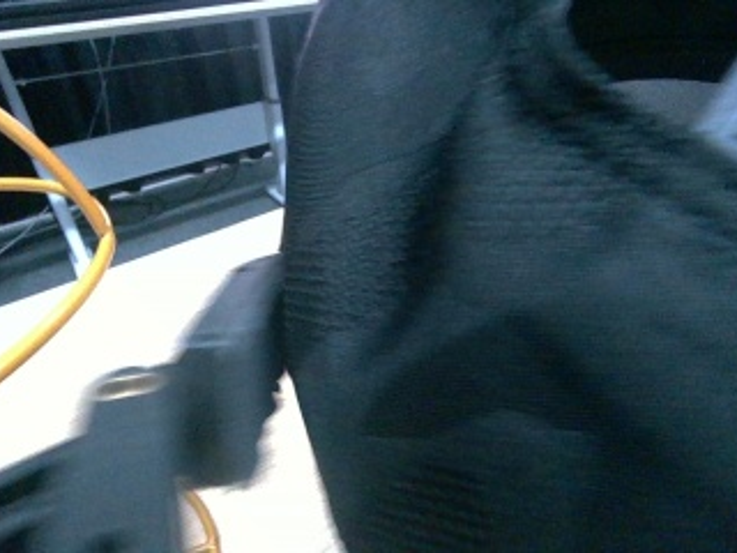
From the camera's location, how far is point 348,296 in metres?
0.08

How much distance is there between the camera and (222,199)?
2119 millimetres

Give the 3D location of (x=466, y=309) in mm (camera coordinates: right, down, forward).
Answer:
(13, 4, 65)

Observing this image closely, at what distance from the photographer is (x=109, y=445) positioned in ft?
0.20

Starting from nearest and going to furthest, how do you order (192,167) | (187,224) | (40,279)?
(40,279) → (187,224) → (192,167)

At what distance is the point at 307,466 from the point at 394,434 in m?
0.24

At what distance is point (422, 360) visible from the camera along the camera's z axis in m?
0.07

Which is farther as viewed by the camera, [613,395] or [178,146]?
[178,146]

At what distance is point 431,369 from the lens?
0.07m

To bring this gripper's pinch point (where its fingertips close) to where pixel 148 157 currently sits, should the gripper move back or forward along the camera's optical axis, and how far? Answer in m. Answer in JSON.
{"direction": "forward", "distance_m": 1.553}

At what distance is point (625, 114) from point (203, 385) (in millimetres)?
66

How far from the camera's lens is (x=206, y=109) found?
2.06 m

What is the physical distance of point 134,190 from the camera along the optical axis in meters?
2.15

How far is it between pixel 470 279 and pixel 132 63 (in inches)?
82.22

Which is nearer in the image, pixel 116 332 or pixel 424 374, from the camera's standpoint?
pixel 424 374

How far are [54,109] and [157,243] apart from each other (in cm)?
56.3

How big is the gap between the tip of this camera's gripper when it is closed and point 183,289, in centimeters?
38.2

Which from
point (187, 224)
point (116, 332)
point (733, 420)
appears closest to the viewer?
point (733, 420)

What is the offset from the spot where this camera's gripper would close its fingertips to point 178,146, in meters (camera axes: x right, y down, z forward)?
(-0.660, -0.453, 1.596)

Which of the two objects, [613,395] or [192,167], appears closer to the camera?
[613,395]

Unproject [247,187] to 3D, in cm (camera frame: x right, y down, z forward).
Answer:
(-53.3, -39.1, 220.8)

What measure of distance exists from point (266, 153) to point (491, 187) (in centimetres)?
250.6

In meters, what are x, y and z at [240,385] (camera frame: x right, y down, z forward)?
(-0.019, 0.016, 0.073)

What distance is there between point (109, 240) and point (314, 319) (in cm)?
8.9

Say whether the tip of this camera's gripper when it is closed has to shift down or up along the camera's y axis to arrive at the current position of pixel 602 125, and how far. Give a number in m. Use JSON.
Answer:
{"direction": "up", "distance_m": 0.026}

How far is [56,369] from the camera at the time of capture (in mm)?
370

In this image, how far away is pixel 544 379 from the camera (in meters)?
0.06
